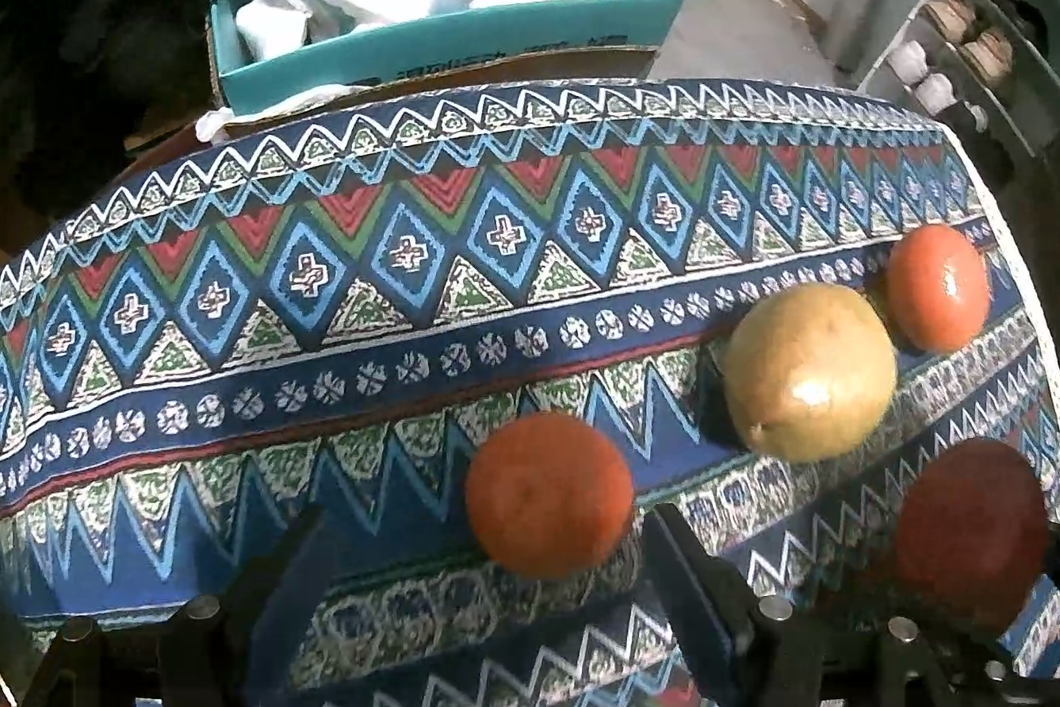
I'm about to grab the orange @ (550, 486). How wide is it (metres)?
0.044
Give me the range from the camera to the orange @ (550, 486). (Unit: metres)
0.119
